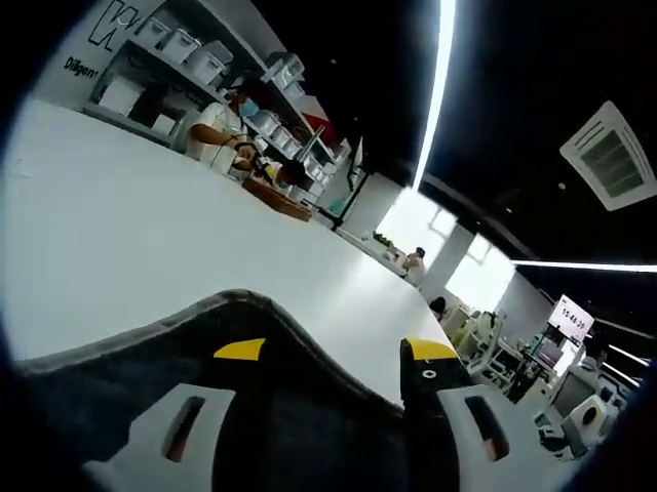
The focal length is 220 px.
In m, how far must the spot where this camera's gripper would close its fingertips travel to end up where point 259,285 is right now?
0.14

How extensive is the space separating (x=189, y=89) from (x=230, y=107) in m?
1.26

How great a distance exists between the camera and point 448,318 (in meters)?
4.45

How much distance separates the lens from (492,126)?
6.198 feet

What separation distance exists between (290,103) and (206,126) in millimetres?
1904

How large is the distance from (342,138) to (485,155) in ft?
10.11

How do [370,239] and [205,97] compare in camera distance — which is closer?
[205,97]

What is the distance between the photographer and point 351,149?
4.78m

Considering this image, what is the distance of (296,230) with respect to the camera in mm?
734

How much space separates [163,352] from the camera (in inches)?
3.31

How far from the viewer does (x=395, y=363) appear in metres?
0.25

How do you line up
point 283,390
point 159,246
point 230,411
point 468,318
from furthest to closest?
1. point 468,318
2. point 159,246
3. point 283,390
4. point 230,411

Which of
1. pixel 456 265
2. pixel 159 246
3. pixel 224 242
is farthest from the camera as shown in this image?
pixel 456 265

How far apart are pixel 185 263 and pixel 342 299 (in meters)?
0.26

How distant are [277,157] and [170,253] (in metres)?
3.28

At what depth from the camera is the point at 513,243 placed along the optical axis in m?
3.93

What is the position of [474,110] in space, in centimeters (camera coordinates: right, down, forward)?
(176.9, -168.6, 185.2)

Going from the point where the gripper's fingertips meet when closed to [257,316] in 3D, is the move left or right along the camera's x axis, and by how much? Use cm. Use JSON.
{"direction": "left", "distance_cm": 4.7}

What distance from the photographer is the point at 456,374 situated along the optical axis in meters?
0.07

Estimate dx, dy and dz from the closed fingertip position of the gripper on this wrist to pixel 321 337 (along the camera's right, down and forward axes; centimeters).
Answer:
(-0.8, 4.7, 9.3)

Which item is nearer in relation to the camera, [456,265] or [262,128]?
[262,128]

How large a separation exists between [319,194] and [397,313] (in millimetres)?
4267

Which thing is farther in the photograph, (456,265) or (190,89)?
(456,265)

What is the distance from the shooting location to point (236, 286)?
0.21 metres

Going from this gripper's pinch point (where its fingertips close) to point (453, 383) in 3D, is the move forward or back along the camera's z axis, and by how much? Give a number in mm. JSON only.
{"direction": "back", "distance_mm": 62}

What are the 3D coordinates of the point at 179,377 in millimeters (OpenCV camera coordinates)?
(-81, 70, 77)

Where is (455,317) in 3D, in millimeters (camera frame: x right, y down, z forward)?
(2875, 1656, 4281)
